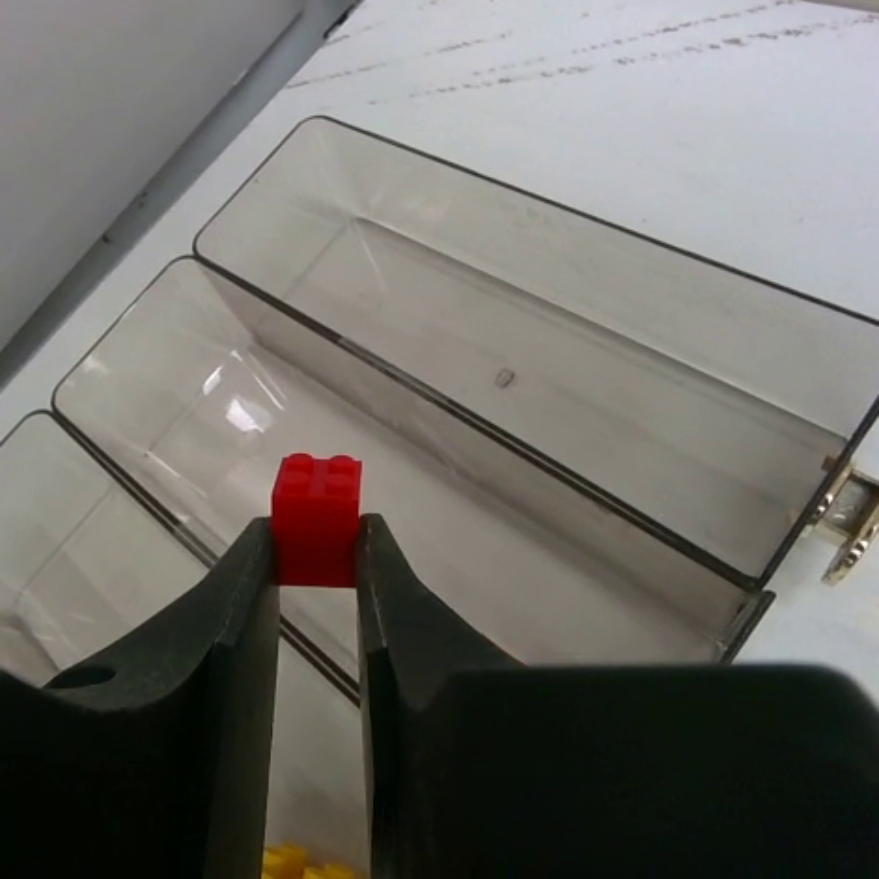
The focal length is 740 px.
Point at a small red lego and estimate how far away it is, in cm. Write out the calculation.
Pixel: (316, 516)
Edge pixels: (311, 587), (317, 458)
Size in the image = √((317 - 311)² + (587 - 458)²) = 129 px
Actual size ≈ 2.5 cm
Depth = focal length · actual size / size in the image = 740 · 2.5 / 129 = 14.3 cm
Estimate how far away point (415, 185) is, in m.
0.328
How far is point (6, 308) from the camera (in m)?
0.468
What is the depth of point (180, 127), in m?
0.511
